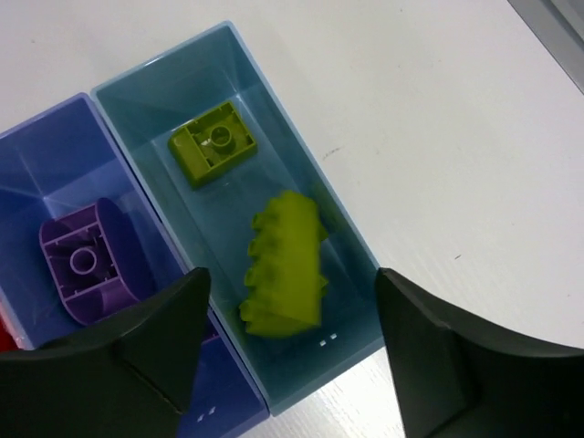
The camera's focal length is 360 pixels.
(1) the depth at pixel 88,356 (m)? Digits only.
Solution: 0.063
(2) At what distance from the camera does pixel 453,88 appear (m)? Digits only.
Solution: 0.253
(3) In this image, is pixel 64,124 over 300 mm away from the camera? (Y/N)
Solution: N.
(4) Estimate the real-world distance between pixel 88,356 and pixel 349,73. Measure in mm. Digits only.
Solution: 238
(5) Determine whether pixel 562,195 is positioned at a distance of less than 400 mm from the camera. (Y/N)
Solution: Y.
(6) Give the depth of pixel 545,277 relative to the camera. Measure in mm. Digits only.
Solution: 243
